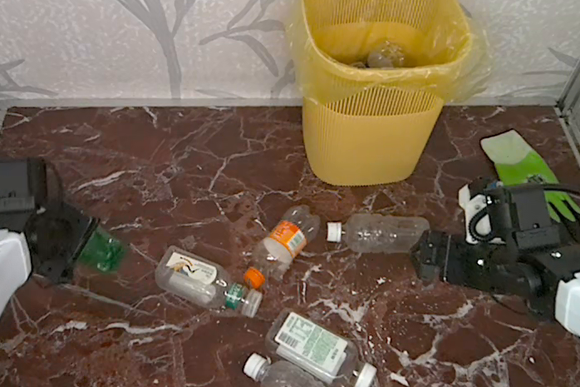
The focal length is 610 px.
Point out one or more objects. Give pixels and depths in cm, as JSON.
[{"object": "yellow bin liner bag", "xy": [351, 27], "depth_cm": 109.7}, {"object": "yellow ribbed plastic bin", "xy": [385, 53], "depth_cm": 108.1}]
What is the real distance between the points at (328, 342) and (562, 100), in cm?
76.5
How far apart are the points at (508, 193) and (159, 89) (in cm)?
76.4
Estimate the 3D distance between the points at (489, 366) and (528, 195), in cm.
34.3
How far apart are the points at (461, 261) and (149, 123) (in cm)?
67.0
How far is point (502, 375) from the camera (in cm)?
89.1
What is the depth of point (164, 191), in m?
1.11
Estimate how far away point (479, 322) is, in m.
0.94
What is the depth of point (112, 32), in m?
1.16
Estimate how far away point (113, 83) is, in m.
1.25
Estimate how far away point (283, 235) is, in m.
0.98
